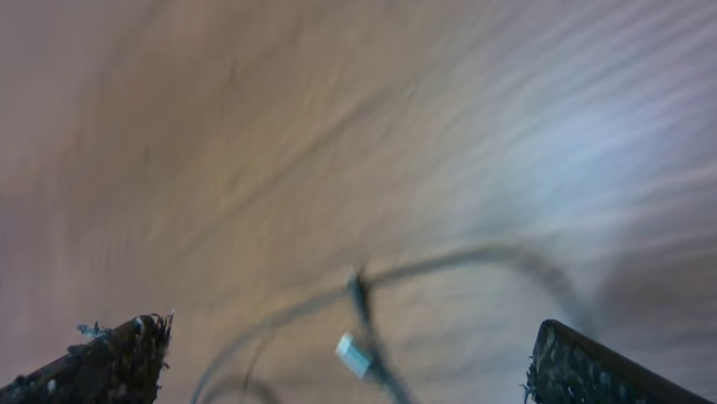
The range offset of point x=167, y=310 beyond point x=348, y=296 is 14 cm.
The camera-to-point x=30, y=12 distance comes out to 43 cm.
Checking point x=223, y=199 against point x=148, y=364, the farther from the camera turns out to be point x=223, y=199.
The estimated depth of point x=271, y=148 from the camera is 34 cm.
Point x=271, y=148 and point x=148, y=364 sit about 27 cm from each other.
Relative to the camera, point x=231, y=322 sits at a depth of 37 cm.
